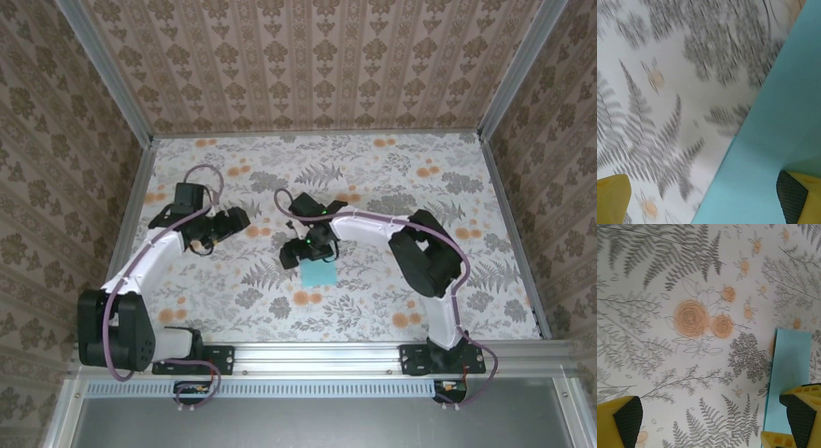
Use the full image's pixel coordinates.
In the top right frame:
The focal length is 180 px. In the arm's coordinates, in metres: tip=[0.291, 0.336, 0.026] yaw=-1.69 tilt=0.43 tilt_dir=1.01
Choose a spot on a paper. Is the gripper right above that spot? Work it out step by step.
Paper: pixel (794, 116)
Where the gripper would land: (714, 166)
Error right in the picture ≈ 0.038 m
Error up in the picture ≈ 0.034 m
Picture right, in the arm's axes = (cos(yaw), sin(yaw)) = (cos(-1.69), sin(-1.69)) = (-0.119, -0.993)
Picture up, in the arm's axes = (-sin(yaw), cos(yaw)) = (0.993, -0.119)
Move = error right · picture right + error up · picture up = 0.038 · (-0.119, -0.993) + 0.034 · (0.993, -0.119) = (0.029, -0.042) m
Target = tip + move = (0.291, 0.336) + (0.029, -0.042) = (0.320, 0.294) m
Length of the move = √(0.029² + (-0.042)²) = 0.051 m
Lined up (within 0.02 m)? 0.051 ≥ 0.02, so no
